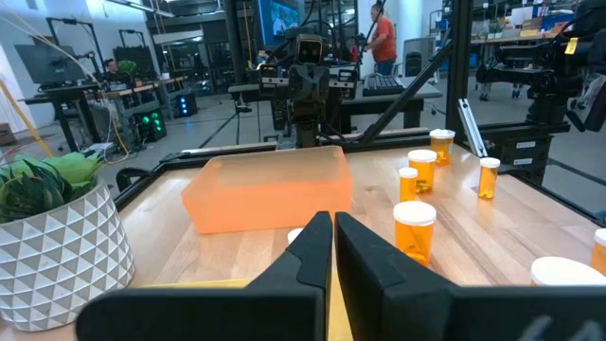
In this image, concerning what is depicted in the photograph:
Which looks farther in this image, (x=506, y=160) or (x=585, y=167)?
(x=585, y=167)

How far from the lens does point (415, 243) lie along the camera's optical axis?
33.1 centimetres

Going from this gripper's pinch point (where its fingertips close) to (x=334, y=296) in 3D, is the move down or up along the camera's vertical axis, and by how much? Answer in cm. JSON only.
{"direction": "down", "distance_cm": 10.9}

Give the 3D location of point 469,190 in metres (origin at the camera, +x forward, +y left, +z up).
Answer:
(0.509, -0.273, -0.029)

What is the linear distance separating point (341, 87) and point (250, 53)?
28.59 inches

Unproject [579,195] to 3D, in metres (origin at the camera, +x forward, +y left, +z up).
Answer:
(2.096, -1.899, -0.154)

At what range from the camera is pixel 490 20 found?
188.73 inches

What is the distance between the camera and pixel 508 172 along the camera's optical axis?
55.7 centimetres

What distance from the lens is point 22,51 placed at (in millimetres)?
3399

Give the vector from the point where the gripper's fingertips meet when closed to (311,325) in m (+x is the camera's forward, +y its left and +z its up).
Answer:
(-0.073, 0.009, 0.001)

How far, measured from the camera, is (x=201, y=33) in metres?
4.89

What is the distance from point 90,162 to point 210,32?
17.153 feet

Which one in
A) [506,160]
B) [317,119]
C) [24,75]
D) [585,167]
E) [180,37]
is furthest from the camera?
[180,37]

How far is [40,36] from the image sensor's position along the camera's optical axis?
348.3cm

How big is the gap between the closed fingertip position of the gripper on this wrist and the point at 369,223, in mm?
352

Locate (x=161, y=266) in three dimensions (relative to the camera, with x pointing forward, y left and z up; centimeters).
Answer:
(39.8, 18.8, -12.2)

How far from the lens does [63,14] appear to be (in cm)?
404.2

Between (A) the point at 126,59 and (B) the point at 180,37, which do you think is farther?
(B) the point at 180,37

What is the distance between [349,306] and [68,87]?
4536 millimetres

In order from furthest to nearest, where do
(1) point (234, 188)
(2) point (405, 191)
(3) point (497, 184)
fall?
(3) point (497, 184), (2) point (405, 191), (1) point (234, 188)

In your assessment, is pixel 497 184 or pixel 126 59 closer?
pixel 497 184

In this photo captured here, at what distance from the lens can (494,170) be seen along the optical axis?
1.503 ft

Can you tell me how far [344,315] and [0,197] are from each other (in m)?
0.34

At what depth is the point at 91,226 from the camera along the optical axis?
320mm

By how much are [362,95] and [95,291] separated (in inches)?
40.45

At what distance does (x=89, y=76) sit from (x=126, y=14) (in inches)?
66.88

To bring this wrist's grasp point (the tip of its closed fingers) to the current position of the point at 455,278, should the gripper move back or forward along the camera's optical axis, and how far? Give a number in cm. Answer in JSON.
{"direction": "forward", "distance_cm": 21.6}
